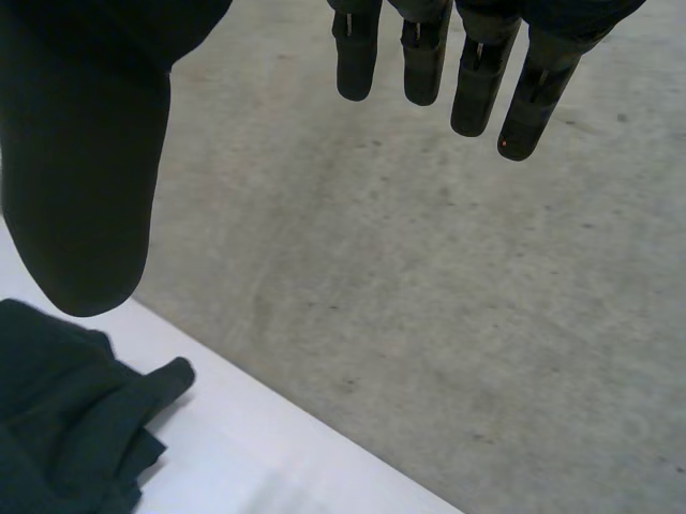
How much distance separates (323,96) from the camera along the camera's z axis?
672 mm

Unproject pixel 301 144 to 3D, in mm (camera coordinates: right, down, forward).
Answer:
(-60, -176, 680)

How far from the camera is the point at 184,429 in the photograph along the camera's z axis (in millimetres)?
498

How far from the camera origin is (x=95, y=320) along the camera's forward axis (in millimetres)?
634

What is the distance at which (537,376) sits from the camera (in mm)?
591

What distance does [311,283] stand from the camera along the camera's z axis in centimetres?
67.5

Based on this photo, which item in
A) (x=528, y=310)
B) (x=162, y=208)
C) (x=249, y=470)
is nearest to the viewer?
(x=249, y=470)

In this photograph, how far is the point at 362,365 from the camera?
0.654m

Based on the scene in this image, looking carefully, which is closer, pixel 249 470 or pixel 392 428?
pixel 249 470

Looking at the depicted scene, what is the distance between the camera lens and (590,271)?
1.889 feet

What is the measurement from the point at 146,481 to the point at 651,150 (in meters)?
0.720

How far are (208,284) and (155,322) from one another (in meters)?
0.109

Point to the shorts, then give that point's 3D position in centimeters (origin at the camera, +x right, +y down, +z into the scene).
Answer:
[75, 428], at (-23.4, 15.6, 37.1)

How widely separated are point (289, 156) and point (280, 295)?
0.738 feet

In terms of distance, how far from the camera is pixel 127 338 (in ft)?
2.063

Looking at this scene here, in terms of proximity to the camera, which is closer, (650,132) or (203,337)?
(650,132)

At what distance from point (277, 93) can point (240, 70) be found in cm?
8.1

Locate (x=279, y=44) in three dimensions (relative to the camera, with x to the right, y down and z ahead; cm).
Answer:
(-9.9, -34.4, 69.1)
